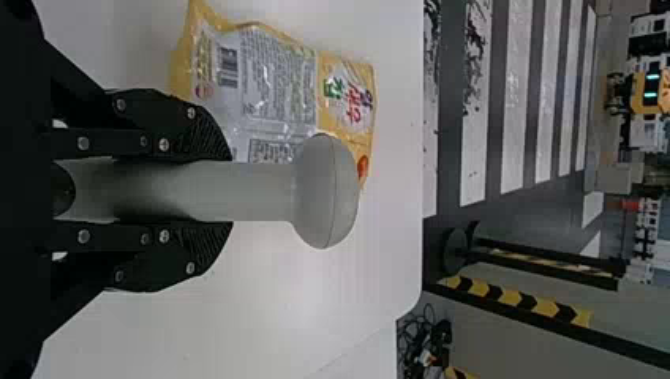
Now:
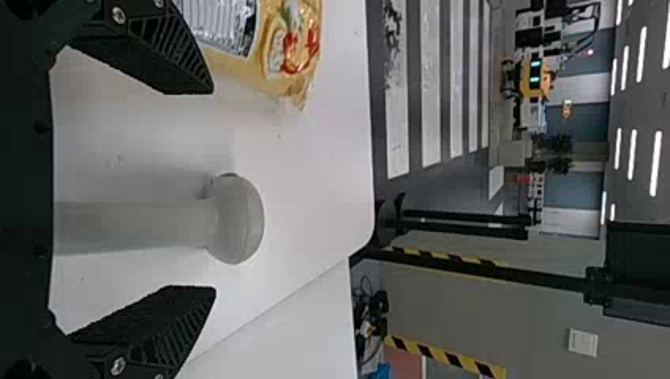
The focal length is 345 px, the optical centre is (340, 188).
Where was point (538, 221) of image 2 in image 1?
[649, 255]
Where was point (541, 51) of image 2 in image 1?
[663, 59]
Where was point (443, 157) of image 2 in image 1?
[526, 182]
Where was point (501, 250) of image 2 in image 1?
[585, 297]
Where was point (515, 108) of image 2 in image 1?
[624, 125]
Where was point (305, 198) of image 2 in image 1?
[353, 279]
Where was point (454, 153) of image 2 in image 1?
[540, 179]
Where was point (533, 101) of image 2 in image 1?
[648, 118]
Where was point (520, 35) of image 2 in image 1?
[636, 42]
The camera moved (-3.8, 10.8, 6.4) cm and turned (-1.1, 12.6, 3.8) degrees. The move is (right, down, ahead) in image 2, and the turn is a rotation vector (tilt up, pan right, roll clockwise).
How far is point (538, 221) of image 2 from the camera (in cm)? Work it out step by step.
In image 1: (649, 255)
Lens distortion: small
Without the rotation = (649, 255) rotated by (1.1, -12.6, -3.8) degrees = (535, 224)
Disparity in x = 535 - 538 = -3 px, too small to triangulate
Estimated depth ≈ 1216.8 cm
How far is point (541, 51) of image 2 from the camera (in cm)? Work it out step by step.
In image 1: (663, 59)
Lens distortion: small
Without the rotation = (663, 59) rotated by (1.1, -12.6, -3.8) degrees = (537, 56)
Disparity in y = 56 - 51 = 5 px, too small to triangulate
Estimated depth ≈ 757.2 cm
